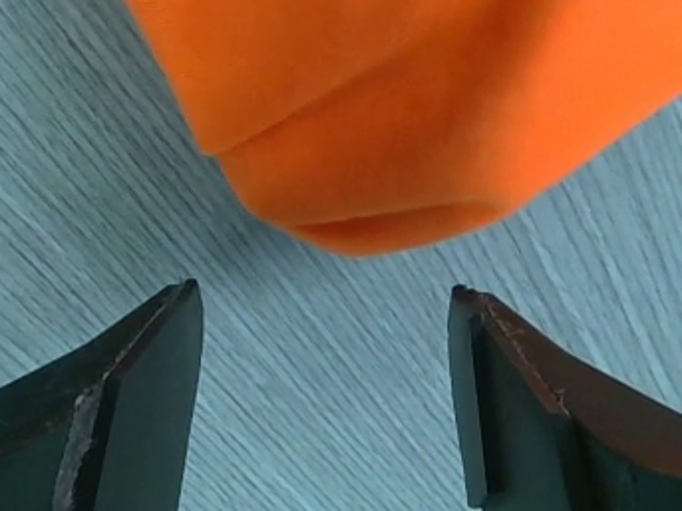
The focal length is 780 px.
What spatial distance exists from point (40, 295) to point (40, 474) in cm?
8.6

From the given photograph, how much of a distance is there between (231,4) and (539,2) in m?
0.048

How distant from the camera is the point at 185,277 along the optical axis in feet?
0.527

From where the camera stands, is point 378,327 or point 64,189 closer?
point 64,189

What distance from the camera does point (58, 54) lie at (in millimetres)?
133

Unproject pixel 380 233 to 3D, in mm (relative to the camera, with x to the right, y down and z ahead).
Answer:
(7, -4, 140)

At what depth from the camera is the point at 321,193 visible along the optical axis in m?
0.128

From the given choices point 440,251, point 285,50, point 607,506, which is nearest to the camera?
point 607,506

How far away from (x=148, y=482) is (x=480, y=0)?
0.289 feet

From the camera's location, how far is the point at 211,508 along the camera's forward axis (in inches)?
7.58

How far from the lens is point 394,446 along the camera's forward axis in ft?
0.667

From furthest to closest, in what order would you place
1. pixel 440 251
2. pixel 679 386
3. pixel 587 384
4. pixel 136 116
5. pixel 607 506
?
1. pixel 679 386
2. pixel 440 251
3. pixel 136 116
4. pixel 587 384
5. pixel 607 506

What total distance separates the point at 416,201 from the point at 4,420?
0.237 ft

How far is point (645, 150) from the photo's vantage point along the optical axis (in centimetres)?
18.5

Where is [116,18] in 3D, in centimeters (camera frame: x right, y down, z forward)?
(-3.9, -4.1, 13.3)

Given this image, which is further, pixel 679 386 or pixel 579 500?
pixel 679 386

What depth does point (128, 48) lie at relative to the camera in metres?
0.136

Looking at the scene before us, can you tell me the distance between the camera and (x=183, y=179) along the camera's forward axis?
0.151 metres

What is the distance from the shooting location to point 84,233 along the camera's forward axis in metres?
0.149

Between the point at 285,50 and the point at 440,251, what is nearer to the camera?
the point at 285,50

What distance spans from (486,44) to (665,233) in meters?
0.103

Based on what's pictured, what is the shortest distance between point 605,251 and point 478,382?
79 mm

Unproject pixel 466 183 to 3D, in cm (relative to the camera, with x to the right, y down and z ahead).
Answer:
(2.1, -1.2, 12.8)
